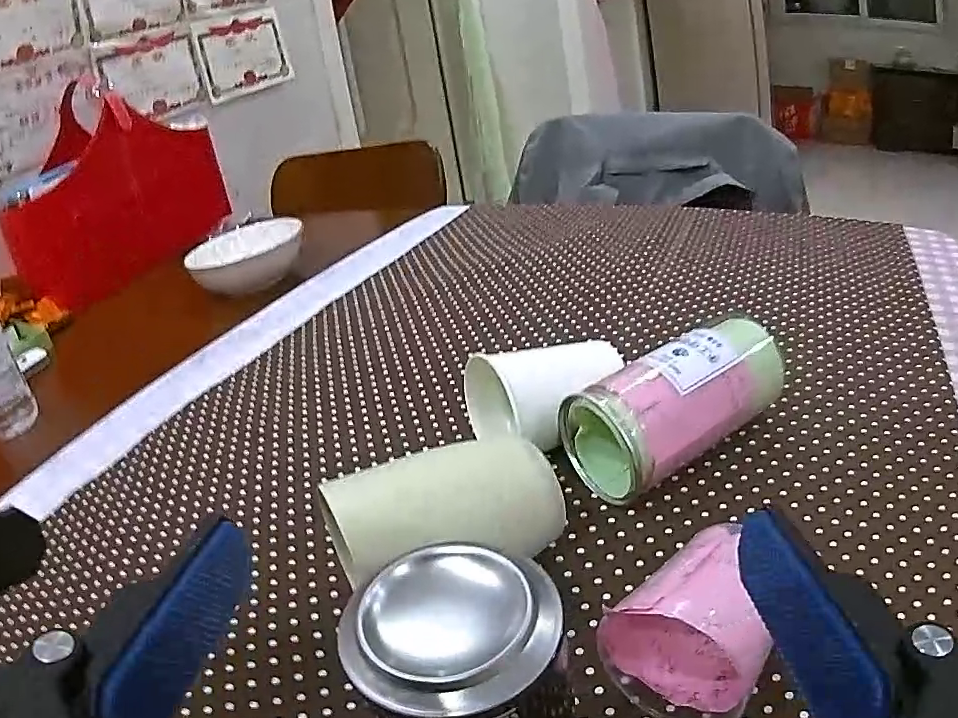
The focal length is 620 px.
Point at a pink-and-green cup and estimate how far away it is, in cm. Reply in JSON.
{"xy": [665, 405], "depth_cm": 31.3}
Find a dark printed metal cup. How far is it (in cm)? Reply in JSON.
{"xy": [472, 695], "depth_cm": 13.6}
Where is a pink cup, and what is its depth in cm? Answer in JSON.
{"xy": [690, 640], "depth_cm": 20.3}
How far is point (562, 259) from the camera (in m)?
0.666
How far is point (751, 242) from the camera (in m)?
0.641
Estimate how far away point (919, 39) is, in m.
3.491
